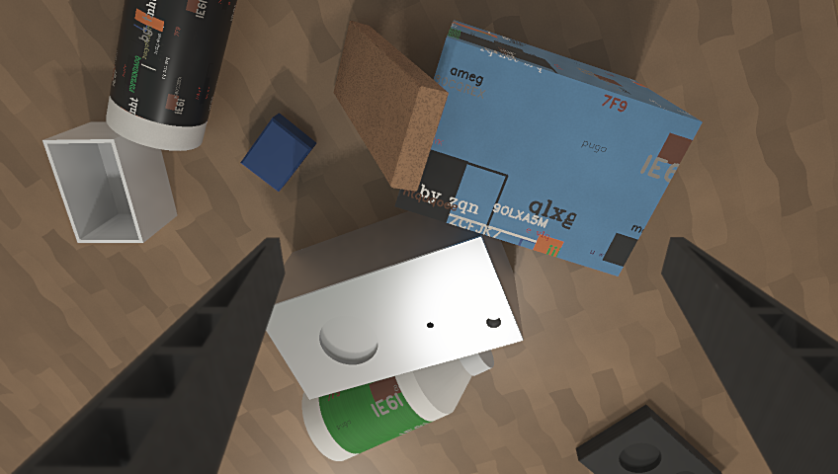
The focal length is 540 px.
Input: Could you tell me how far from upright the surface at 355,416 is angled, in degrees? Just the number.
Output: 67
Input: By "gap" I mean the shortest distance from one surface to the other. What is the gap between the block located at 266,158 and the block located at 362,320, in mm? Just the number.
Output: 45
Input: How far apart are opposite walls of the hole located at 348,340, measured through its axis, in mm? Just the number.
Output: 34
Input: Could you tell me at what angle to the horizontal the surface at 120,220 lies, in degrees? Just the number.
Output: 90
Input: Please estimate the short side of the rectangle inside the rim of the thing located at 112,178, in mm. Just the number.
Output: 38
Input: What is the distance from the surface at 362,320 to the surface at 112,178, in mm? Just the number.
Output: 197
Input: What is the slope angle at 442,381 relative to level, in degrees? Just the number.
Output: 35
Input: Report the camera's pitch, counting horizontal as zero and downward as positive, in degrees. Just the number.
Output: 64
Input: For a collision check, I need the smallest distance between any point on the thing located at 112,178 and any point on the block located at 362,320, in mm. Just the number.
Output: 81
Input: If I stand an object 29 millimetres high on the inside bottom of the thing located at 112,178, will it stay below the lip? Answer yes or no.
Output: Yes.
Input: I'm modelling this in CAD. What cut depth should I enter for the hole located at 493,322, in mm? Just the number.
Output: 5
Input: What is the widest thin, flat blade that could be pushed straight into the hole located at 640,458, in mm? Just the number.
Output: 31
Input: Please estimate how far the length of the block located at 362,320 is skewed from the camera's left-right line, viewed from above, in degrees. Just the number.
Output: 23
